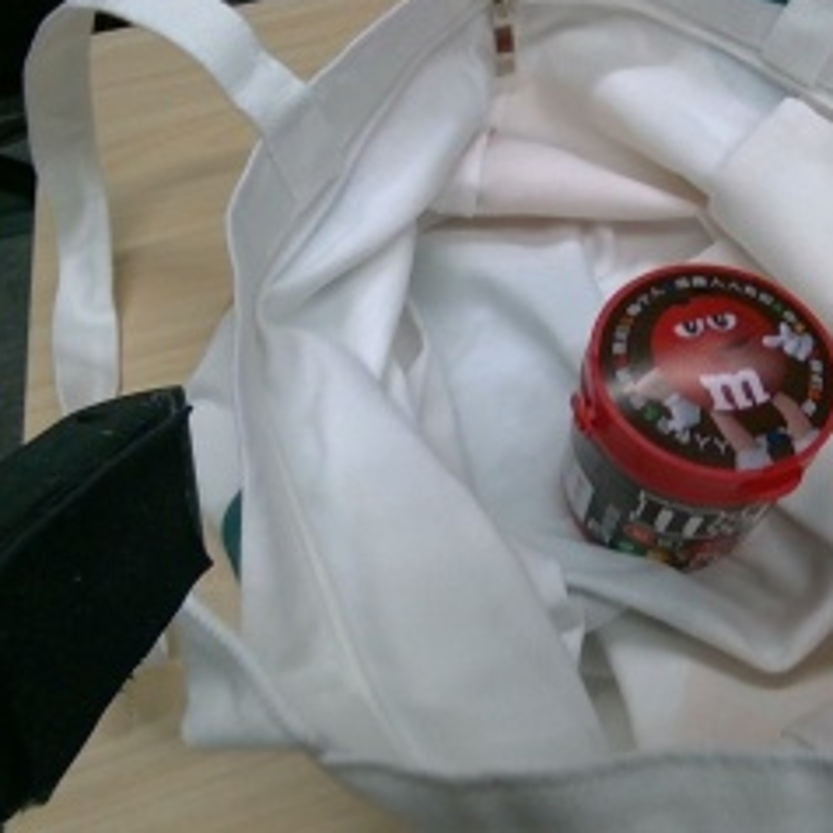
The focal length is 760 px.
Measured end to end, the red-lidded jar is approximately 8.2 cm.
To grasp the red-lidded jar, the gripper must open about 5.8 cm.
